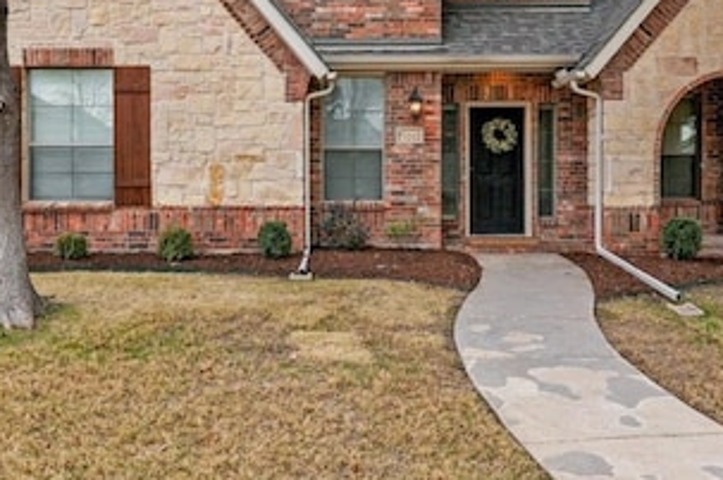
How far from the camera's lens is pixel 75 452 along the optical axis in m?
4.24

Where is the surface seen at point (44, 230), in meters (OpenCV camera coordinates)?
(-4.60, -0.17, 10.56)

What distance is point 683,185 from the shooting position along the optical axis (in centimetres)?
1259

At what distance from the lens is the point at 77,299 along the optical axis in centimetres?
786

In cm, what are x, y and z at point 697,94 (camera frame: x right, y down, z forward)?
(578, -253, 1229)

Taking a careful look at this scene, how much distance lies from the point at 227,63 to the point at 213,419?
6.60 metres

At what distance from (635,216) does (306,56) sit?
537 cm

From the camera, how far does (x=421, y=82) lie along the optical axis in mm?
10994

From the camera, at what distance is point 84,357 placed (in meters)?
6.00

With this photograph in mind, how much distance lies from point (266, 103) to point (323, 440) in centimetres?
673

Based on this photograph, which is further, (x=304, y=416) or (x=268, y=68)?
(x=268, y=68)

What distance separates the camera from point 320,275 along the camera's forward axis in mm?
9509

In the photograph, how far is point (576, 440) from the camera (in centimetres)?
455

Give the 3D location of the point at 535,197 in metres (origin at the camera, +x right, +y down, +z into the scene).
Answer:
(2.83, -0.74, 11.84)

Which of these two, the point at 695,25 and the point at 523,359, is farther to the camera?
the point at 695,25

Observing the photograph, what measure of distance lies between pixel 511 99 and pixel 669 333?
546 cm

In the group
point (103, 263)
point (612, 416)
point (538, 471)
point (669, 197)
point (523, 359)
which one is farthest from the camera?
point (669, 197)

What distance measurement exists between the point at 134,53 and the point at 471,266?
5615 mm

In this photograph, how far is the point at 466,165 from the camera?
39.0ft

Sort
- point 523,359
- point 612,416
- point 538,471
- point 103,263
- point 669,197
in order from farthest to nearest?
point 669,197 → point 103,263 → point 523,359 → point 612,416 → point 538,471

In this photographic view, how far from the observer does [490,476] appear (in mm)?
4028

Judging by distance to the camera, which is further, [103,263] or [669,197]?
[669,197]

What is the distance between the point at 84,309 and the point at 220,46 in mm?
4443
